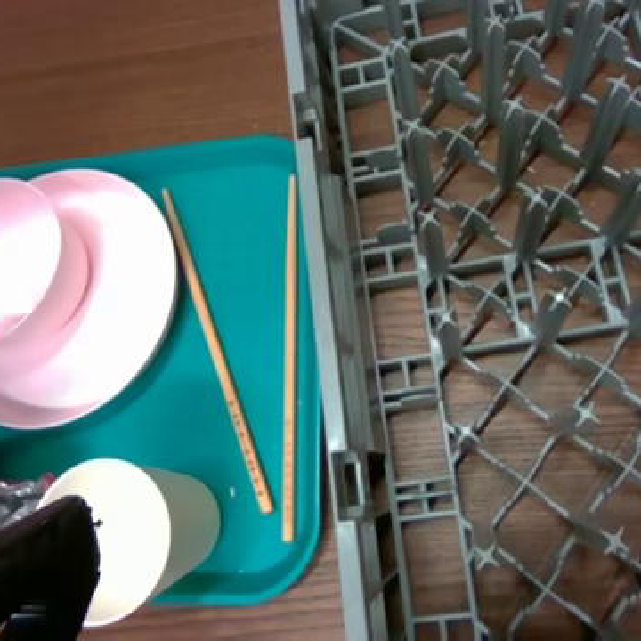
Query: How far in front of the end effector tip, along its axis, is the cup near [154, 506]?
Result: 5.6 inches
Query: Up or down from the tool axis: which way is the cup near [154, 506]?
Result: down
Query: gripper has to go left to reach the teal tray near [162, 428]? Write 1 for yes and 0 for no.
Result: 1
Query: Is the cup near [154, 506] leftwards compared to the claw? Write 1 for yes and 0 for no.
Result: 1
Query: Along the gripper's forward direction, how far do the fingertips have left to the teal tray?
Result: 9.4 inches
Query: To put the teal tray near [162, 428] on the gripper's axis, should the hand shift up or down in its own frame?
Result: down
